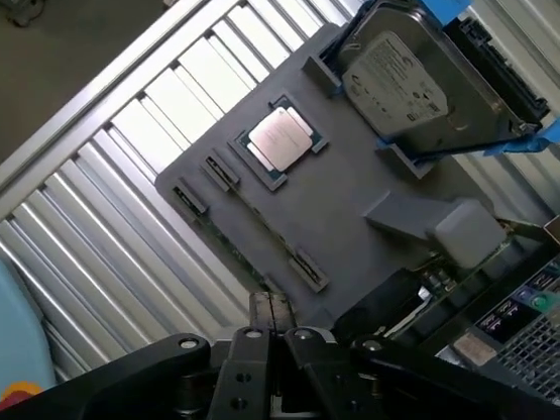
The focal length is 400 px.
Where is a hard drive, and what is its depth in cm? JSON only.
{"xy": [435, 90], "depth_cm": 21.9}
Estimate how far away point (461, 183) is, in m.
0.34
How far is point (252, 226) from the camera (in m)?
0.34
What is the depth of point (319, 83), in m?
0.33
